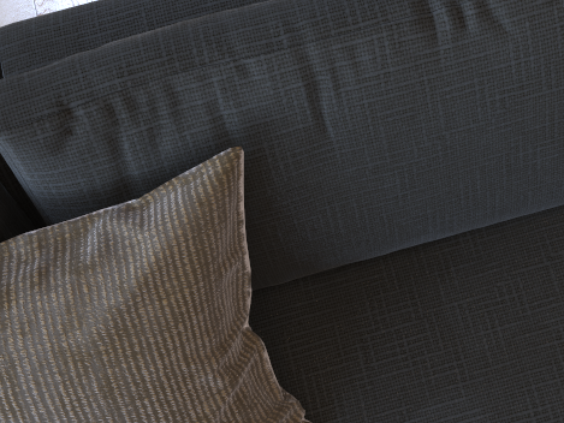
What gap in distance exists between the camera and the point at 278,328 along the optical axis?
49.4 inches

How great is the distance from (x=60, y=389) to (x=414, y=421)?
396mm

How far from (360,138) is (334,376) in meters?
0.30

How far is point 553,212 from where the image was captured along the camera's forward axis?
1.26 m

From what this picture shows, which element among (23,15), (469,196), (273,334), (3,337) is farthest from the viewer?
(23,15)

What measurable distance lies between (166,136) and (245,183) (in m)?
0.09

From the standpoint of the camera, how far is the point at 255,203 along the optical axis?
1.10 meters

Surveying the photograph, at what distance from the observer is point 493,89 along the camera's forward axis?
3.44 ft

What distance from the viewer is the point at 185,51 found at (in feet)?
3.37

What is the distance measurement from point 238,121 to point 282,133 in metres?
0.04

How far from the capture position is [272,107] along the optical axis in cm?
104

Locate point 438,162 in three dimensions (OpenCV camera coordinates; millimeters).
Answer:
(163, -51, 1104)

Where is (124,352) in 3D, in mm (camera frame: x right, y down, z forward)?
(-149, 135, 1029)

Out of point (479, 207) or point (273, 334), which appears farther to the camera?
point (273, 334)

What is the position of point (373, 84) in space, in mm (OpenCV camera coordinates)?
(89, -122, 1034)

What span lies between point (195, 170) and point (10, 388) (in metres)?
0.27

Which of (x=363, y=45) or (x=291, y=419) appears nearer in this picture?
(x=363, y=45)

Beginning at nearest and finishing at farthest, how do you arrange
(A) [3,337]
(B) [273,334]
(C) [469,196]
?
(A) [3,337] < (C) [469,196] < (B) [273,334]

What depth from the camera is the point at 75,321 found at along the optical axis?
3.33ft

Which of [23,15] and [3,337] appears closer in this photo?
[3,337]

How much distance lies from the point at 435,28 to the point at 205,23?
220 mm

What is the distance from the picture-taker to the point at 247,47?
102 cm

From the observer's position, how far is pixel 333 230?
3.79 ft
